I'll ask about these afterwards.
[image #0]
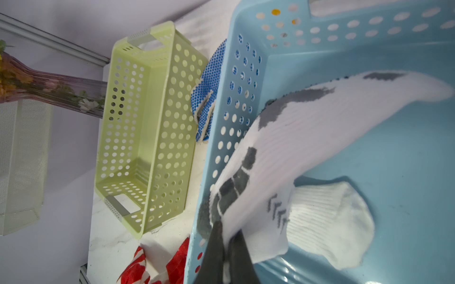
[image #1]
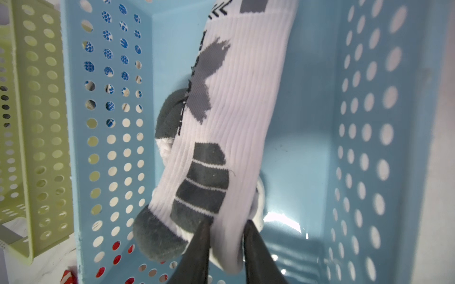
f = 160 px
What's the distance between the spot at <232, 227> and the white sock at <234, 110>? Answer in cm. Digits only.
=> 7.2
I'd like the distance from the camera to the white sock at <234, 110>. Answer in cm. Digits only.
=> 11.8
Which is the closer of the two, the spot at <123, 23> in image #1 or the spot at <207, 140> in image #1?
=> spot at <207, 140> in image #1
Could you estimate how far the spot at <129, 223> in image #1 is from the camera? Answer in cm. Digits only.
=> 17.9
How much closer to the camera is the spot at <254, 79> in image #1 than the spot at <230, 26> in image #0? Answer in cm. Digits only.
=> 3.3
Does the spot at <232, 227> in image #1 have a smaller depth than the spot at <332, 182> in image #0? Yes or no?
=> yes
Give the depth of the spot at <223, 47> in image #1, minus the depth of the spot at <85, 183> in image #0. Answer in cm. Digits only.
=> -44.8
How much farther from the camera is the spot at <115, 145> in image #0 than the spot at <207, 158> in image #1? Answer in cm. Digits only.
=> 24.6
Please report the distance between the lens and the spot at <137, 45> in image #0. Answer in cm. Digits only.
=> 30.1
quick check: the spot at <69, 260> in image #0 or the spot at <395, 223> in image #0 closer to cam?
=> spot at <395, 223> in image #0
